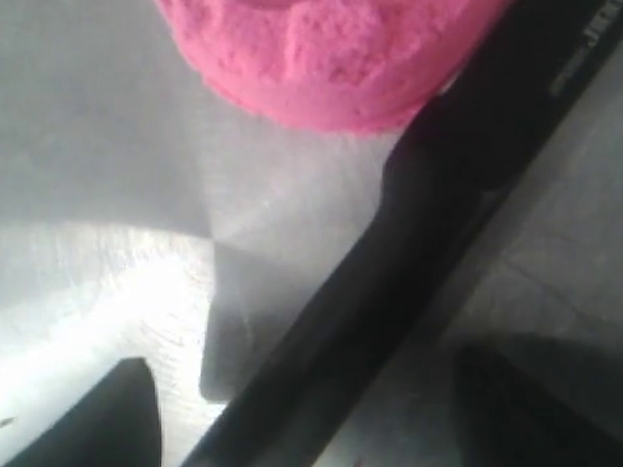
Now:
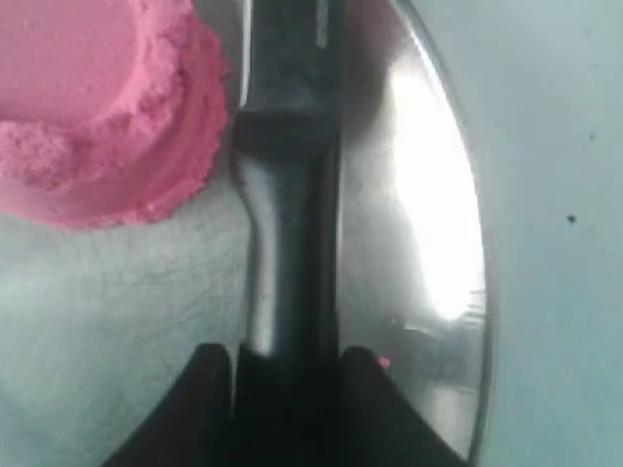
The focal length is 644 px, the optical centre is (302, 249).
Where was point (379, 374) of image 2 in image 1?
on the gripper
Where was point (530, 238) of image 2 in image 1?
out of view
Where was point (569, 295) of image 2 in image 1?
out of view
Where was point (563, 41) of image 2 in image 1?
out of view
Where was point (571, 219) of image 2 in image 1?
out of view
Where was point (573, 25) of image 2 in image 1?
out of view
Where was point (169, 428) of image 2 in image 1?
on the gripper
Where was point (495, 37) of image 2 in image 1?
out of view
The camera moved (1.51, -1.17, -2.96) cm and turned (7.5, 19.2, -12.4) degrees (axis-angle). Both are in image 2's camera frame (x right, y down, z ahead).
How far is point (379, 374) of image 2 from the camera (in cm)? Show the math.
In image 1: it moves with the camera, so can't triangulate
Depth by eye ≈ 10.7 cm
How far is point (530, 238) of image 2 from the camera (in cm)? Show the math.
In image 1: out of view, so can't triangulate
Depth by eye ≈ 18.6 cm
